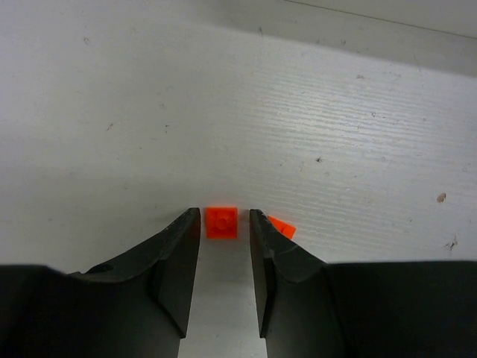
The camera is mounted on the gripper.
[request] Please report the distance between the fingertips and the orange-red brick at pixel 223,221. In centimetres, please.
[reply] 0.6
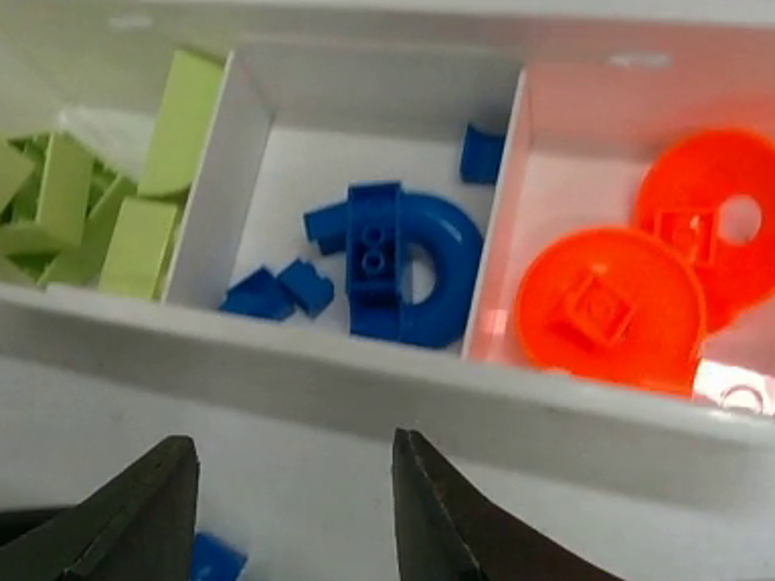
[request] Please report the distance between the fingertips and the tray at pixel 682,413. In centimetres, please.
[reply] 7.9
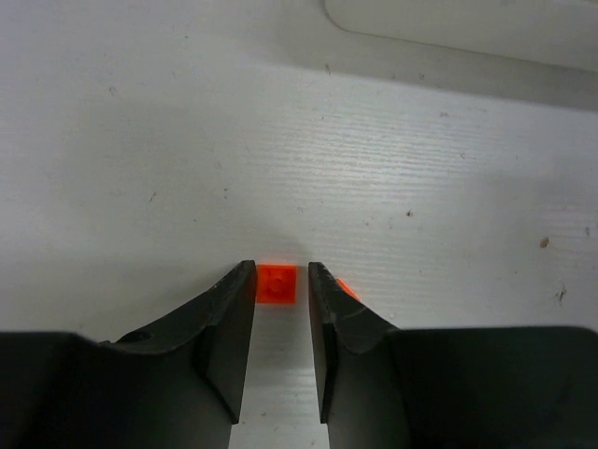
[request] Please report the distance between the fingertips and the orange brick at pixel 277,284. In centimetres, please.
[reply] 0.8
